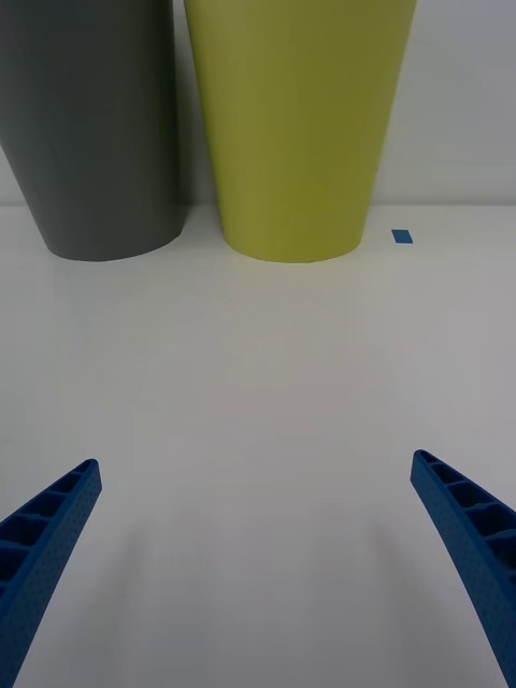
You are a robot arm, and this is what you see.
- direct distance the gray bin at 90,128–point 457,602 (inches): 16
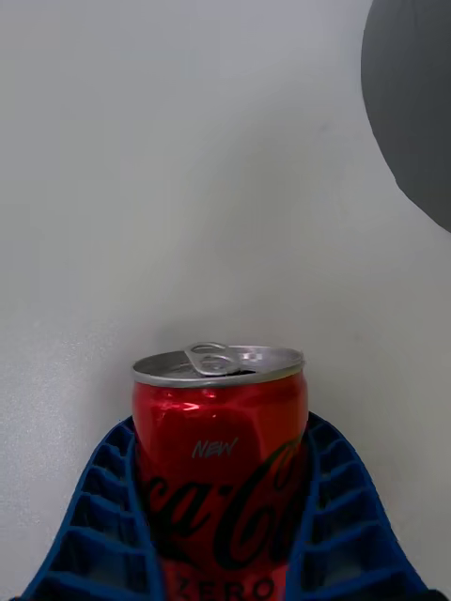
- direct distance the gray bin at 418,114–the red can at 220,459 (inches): 5
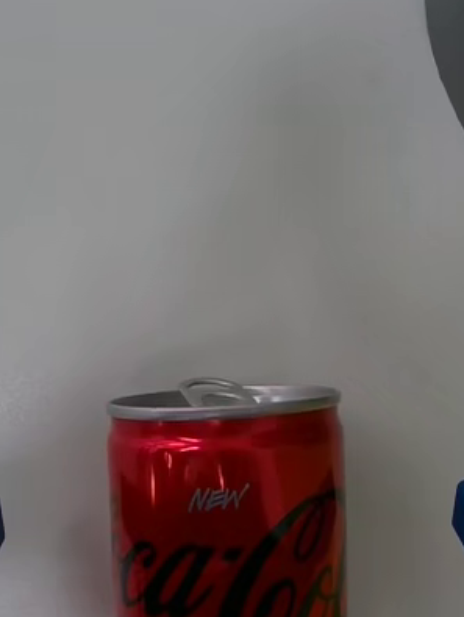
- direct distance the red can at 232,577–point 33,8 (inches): 6
